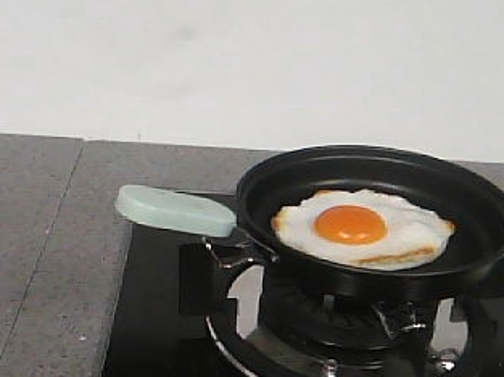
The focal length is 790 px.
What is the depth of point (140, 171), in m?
0.679
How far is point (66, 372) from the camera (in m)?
0.454
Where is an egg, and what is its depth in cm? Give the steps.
Location: (372, 229)
Edge pixels: (279, 211), (444, 244)
Apparent size = sqrt((444 - 279)**2 + (244 - 211)**2) = 168 px
Real size ~ 9.9 cm
Depth = focal length * real size / apparent size = 790 * 9.9 / 168 = 46.6 cm
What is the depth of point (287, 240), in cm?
44.7
